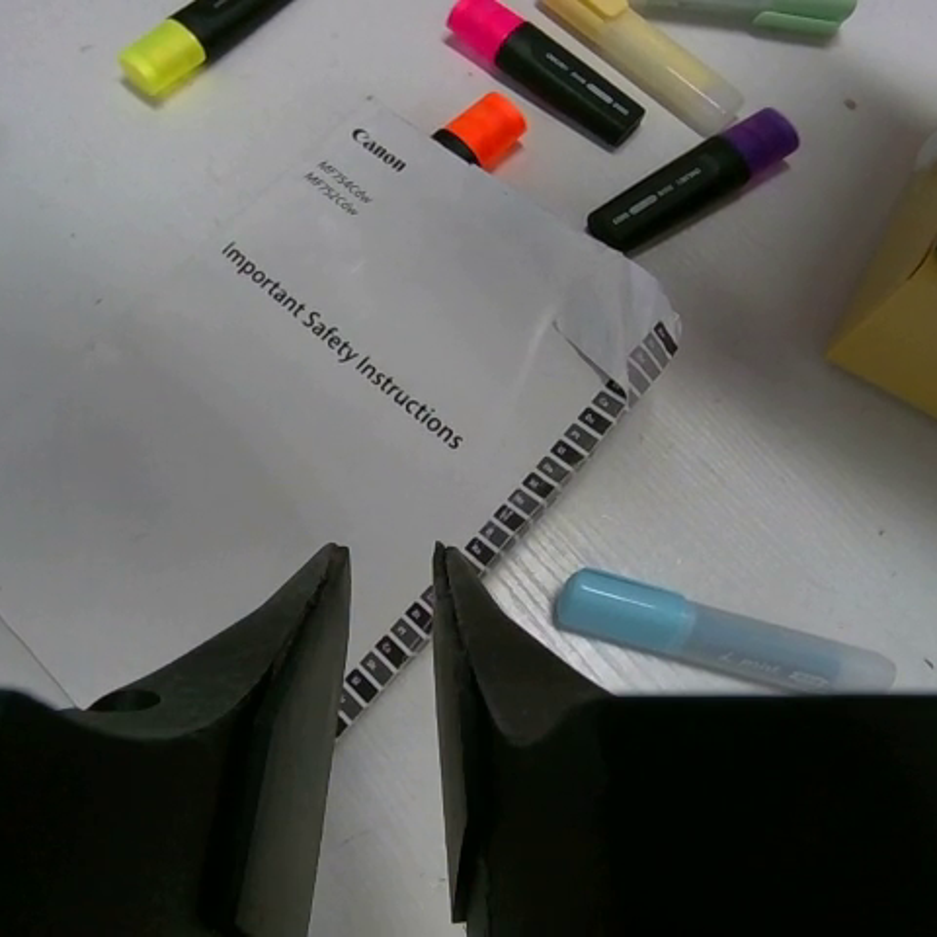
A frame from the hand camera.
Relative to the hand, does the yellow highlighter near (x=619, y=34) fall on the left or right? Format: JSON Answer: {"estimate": "right"}
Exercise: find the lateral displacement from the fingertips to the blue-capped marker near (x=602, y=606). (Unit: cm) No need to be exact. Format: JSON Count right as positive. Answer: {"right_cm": 7}
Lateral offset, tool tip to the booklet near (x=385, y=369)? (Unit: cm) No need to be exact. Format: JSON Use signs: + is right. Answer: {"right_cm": -1}
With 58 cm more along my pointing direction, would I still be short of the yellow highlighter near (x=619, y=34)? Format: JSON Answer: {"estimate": false}
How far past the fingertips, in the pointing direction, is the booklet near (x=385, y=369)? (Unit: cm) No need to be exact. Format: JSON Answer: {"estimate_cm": 14}
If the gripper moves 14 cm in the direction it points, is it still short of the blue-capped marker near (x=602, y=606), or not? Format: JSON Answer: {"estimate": false}
